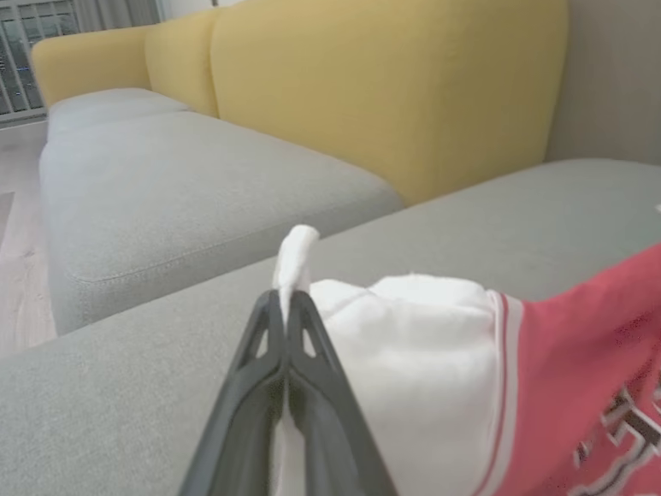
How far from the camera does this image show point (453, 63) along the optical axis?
65.1 cm

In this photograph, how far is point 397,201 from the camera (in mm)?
739

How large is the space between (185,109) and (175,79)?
19.67 inches

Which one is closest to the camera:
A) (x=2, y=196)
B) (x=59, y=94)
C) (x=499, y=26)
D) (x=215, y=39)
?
(x=499, y=26)

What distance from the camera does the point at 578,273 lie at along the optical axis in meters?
0.37

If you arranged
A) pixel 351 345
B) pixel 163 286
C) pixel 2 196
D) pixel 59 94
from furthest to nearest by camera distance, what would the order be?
pixel 59 94 → pixel 2 196 → pixel 163 286 → pixel 351 345

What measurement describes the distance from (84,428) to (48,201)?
0.67 metres

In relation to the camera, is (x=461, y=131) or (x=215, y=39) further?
(x=215, y=39)

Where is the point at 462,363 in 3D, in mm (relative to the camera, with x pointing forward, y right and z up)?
(154, 46, -41)

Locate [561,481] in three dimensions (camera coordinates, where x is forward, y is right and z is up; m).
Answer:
(0.196, 0.102, -0.104)

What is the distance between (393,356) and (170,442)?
16.7 cm

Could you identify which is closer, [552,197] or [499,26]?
[552,197]

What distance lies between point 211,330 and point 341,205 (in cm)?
37.7

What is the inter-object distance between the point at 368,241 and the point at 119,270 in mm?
314

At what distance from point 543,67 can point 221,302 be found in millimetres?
686

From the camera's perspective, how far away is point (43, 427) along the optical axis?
25.0 centimetres

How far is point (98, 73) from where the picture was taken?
87.42 inches

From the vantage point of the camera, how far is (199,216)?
0.59 meters

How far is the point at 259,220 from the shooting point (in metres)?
0.60

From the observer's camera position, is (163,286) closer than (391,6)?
Yes

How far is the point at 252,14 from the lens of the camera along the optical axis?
112.4cm

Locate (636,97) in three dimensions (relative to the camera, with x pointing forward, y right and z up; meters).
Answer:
(0.705, 0.488, 0.241)

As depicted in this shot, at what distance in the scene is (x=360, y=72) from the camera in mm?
778
